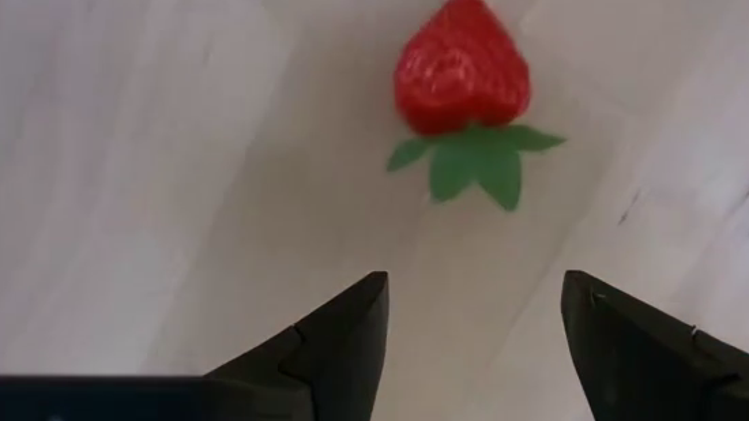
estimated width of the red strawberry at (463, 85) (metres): 0.028
